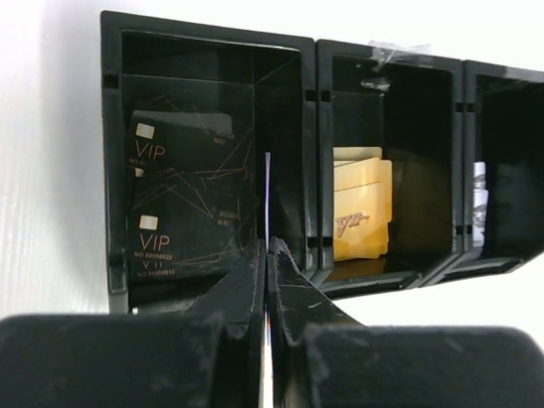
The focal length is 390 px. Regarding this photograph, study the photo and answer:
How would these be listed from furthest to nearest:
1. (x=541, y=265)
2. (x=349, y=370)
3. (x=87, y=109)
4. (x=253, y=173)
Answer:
(x=541, y=265) > (x=253, y=173) > (x=87, y=109) > (x=349, y=370)

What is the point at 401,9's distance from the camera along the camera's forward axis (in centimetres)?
35.1

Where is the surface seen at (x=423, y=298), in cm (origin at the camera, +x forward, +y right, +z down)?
(37.5, 14.5, 9.1)

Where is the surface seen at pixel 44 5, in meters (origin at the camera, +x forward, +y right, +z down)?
(0.242, -0.146, -0.128)

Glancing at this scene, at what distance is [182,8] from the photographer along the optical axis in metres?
0.276

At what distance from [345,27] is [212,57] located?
15.2cm

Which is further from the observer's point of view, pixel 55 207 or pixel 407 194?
pixel 407 194

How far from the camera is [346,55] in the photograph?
23.7 centimetres

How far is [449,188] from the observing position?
11.18 inches

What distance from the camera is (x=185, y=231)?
268mm

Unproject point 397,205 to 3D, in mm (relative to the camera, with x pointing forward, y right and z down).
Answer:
(338, 108, 2)

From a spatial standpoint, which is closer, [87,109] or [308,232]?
[308,232]

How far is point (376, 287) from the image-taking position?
306mm

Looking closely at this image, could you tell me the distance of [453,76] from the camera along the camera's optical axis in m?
0.274

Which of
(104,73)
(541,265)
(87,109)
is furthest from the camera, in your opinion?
(541,265)

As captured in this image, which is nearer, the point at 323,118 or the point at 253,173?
the point at 323,118

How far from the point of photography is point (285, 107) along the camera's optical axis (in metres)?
0.249

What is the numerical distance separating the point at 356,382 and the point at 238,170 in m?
0.258

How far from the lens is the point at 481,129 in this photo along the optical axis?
38.5 cm

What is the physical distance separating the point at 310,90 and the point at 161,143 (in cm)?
10.7

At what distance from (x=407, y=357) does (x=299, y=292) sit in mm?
62

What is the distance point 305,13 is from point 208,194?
170mm
